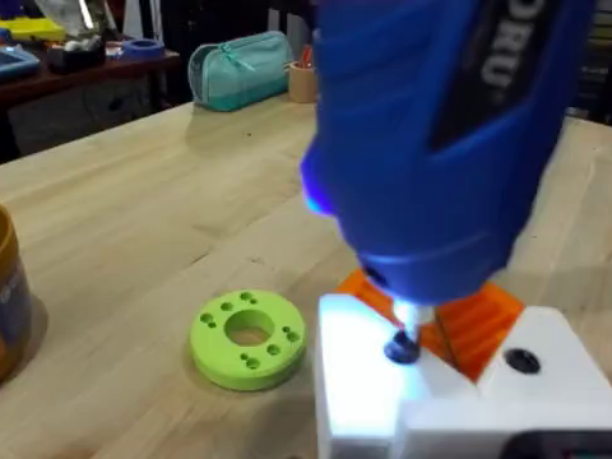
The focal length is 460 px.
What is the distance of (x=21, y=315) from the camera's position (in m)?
0.31

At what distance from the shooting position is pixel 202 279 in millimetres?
413

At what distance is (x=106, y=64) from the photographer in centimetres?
128.6

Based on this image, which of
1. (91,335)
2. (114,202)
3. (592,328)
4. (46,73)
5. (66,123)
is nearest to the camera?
(91,335)

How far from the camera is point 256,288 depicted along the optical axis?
409mm

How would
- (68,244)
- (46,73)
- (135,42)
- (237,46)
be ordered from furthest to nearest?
(135,42), (46,73), (237,46), (68,244)

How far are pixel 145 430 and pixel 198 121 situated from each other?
51.1 cm

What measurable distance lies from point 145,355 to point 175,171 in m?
0.29

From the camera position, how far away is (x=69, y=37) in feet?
4.72

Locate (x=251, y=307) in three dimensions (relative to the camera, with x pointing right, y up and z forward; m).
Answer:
(-0.042, -0.061, 0.358)

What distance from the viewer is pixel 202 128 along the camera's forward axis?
27.18 inches

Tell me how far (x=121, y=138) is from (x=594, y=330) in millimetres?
595

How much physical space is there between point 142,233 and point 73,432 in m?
0.22

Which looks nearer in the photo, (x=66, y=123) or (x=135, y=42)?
(x=135, y=42)

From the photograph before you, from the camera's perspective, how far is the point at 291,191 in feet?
1.82

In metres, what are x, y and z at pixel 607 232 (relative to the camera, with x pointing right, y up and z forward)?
(0.341, -0.004, 0.530)

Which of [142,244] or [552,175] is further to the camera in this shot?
[552,175]

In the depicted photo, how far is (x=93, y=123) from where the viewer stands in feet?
7.80

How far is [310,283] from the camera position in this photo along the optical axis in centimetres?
42.1

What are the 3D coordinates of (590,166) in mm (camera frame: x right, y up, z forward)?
(411, 91, 677)

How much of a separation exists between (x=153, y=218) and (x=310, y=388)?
10.21 inches

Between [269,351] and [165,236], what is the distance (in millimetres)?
193

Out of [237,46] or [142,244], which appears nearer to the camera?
[142,244]
